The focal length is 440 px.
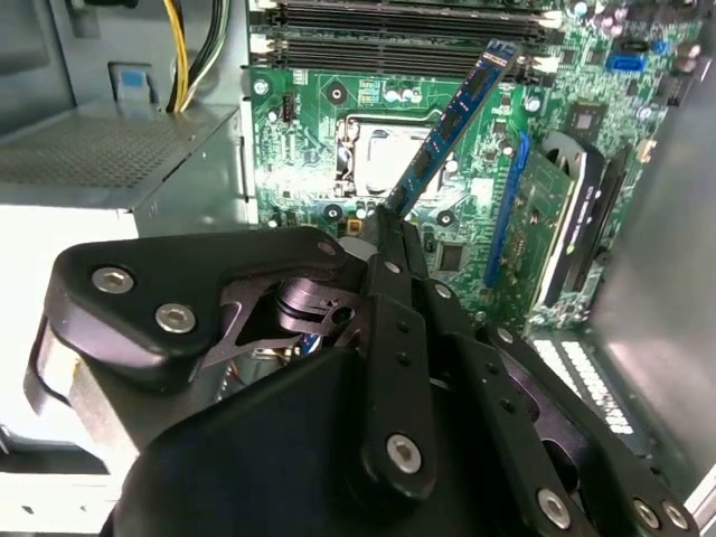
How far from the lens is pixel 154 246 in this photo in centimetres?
8.5

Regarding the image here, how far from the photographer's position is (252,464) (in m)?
0.06

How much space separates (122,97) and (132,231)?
167mm

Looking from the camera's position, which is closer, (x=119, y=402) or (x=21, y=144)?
(x=119, y=402)

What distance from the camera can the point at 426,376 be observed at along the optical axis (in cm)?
8.3

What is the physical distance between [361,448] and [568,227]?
0.644ft

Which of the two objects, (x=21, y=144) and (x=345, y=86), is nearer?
(x=21, y=144)

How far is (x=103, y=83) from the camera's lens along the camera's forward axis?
0.853ft

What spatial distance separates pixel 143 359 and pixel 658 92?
29.6cm

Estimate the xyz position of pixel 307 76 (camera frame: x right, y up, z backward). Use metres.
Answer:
(-0.028, 0.107, -0.249)

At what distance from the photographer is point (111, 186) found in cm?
15.3

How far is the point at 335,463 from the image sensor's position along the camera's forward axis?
6.5 centimetres

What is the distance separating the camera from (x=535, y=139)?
0.27 meters

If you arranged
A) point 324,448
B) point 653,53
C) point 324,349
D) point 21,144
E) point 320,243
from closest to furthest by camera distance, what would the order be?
point 324,448
point 324,349
point 320,243
point 21,144
point 653,53

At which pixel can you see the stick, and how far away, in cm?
(454, 124), 16.1 cm

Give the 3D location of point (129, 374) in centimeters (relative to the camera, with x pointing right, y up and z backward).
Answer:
(-3.6, -1.7, -6.9)

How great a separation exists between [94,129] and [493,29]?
209 millimetres

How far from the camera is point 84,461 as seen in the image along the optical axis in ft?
0.64
